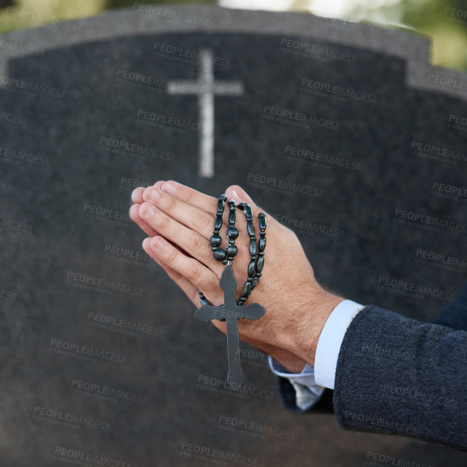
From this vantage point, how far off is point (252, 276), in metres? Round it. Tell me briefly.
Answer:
Maybe 0.40 m.
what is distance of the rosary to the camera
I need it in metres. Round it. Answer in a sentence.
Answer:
It's about 0.40 m away.
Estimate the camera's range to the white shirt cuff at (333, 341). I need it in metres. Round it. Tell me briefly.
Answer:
Somewhere near 0.38 m.
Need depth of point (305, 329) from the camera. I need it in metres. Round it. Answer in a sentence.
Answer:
It's roughly 0.40 m from the lens.
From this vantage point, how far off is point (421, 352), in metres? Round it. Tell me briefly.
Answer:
Roughly 0.36 m.
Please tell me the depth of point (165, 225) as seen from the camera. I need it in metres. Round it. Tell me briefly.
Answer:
Maybe 0.41 m.
